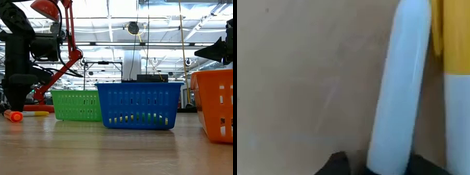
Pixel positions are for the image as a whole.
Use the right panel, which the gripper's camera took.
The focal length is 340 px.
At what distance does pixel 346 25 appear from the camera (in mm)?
92

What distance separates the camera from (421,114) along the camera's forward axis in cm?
9.5

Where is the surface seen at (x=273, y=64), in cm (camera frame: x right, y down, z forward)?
(-2.3, -0.7, 9.4)

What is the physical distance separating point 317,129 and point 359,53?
0.026 metres

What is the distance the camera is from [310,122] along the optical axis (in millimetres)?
99

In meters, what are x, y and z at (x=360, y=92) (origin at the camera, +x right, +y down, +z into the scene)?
(0.002, 0.001, 0.097)

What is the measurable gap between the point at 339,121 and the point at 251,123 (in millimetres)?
26

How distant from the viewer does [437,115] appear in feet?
0.311

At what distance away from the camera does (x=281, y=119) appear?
99mm

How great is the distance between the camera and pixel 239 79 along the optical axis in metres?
0.095

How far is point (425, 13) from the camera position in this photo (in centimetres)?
8.4

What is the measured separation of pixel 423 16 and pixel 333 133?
4.2cm

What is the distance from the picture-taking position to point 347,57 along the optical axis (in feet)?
0.310

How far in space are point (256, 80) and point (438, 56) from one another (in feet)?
0.166

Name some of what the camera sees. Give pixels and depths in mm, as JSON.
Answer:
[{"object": "white marker", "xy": [394, 129], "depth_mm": 87}, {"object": "yellow-capped marker", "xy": [464, 41], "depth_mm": 82}]
